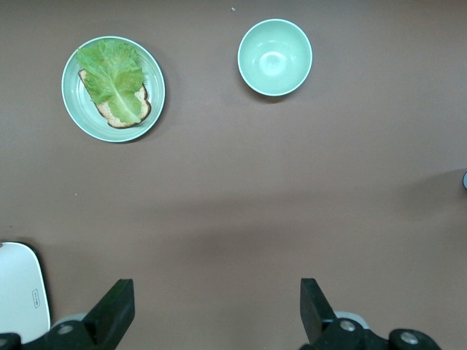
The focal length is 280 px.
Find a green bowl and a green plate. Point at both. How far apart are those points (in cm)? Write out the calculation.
Green bowl: at (274, 50), depth ≈ 54.4 cm
Green plate: at (82, 109), depth ≈ 55.9 cm
Offset in the image plane ≈ 39.7 cm
Depth offset = 55.9 - 54.4 = 1.5 cm
Straight-line distance = √(offset in the image plane² + depth offset²) = √(39.7² + 1.5²) = 39.7 cm
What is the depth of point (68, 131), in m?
0.58
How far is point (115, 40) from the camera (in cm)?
53.0
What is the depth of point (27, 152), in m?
0.58
